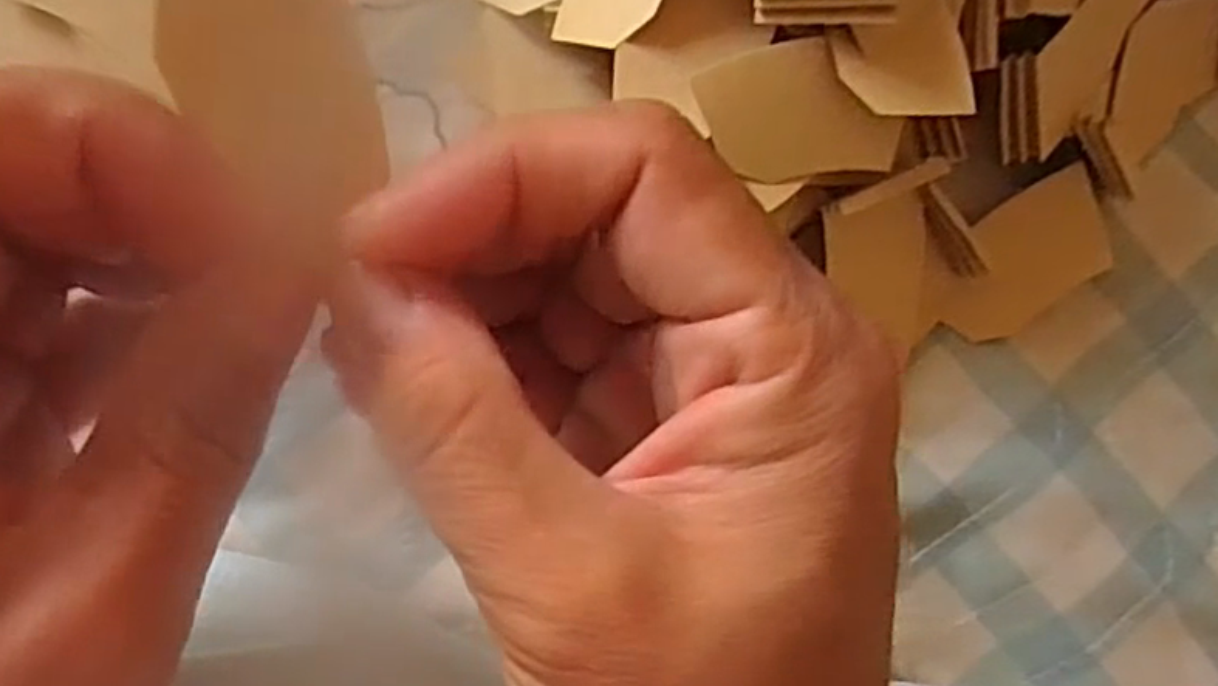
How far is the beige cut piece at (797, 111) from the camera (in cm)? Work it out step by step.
Opposite edges: (703, 120), (901, 120)
True size ≈ 4.0 cm
Size in pixels = 901 − 703 = 198 px
Focal length ≈ 990 px
Distance = focal length × true size ÷ size in pixels = 990 × 4.0 ÷ 198 = 20.0 cm
